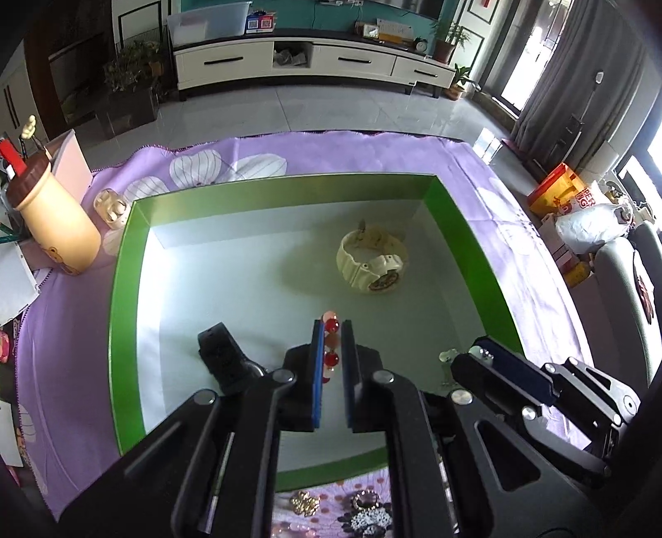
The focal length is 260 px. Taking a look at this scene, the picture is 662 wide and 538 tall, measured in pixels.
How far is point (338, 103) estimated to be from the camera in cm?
133.7

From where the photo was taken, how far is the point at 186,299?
198 millimetres

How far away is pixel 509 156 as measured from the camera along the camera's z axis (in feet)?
4.871

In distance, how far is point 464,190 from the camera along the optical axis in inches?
13.49

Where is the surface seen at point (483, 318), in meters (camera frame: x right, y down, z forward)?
(0.130, 0.047, 0.185)

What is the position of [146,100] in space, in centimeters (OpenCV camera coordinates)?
(-103.1, -90.4, 91.2)

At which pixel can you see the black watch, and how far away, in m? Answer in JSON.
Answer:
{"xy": [224, 358], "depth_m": 0.124}

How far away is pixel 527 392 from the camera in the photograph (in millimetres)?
78

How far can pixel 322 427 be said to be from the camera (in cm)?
16.5

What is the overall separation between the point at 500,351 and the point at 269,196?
19.7cm

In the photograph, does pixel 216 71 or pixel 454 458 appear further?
pixel 216 71

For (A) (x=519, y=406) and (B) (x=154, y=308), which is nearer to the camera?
(A) (x=519, y=406)

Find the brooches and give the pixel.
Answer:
(364, 515)

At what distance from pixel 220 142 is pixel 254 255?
20.2 centimetres

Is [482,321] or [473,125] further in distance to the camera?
[473,125]

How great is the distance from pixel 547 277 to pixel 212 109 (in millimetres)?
1621

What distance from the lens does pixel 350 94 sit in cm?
143.6

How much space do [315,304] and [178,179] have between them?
0.238 meters

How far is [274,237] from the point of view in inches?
9.57
